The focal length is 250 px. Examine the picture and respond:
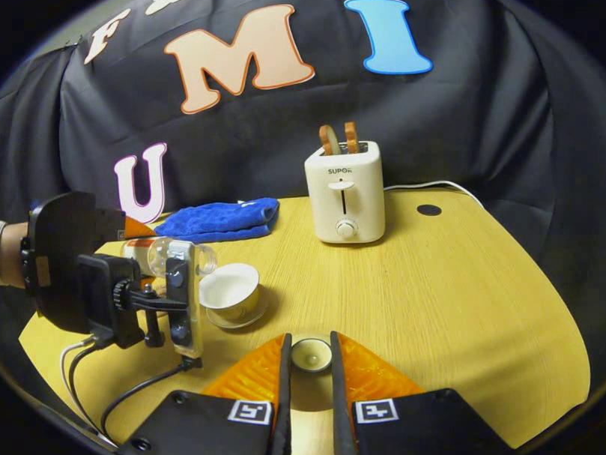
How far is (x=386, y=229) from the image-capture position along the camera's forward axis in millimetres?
445

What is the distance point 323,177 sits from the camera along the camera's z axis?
0.365 metres

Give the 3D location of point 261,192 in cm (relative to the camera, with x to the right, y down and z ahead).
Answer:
(-12.8, -12.1, 71.3)

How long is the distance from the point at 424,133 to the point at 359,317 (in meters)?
0.499

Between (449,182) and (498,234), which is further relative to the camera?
(449,182)

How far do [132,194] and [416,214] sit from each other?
0.940 m

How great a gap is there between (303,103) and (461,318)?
23.82 inches

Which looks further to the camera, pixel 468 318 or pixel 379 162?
pixel 379 162

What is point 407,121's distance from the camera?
48.8 cm

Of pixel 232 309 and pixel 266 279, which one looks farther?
pixel 266 279

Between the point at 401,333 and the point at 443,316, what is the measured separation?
60 millimetres

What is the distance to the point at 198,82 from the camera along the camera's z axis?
0.506 meters

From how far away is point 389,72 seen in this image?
1.410 feet

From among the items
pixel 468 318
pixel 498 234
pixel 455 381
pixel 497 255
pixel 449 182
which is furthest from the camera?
pixel 449 182

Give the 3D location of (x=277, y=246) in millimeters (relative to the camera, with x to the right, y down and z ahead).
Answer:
(-51, 42, 470)

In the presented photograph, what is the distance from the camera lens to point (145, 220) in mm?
756

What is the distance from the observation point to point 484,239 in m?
0.348

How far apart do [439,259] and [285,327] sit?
260mm

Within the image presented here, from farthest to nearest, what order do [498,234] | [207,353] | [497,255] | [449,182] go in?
[449,182], [498,234], [497,255], [207,353]

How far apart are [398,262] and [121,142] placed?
3.226 ft

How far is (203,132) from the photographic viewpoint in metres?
0.623

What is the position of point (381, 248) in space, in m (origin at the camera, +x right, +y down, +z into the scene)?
(0.135, 0.040, 0.395)

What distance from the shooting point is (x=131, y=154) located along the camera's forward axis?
68.4 cm
